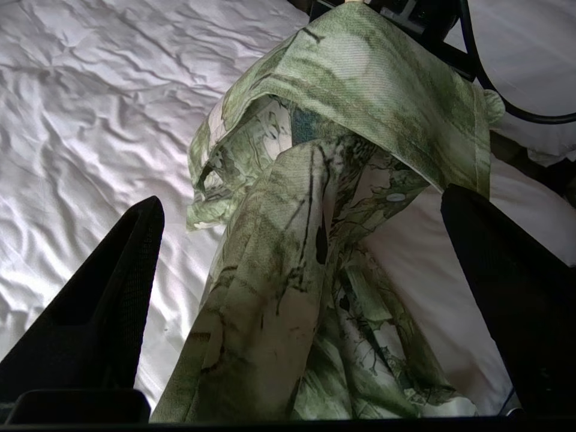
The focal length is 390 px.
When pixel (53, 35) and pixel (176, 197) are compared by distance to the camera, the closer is pixel (176, 197).
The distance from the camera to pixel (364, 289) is 0.497 m.
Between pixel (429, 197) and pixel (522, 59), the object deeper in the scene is pixel (522, 59).
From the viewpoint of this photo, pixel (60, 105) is 0.599 m away.
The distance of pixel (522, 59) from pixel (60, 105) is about 1.050 m.
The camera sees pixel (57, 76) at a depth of 0.634 m.
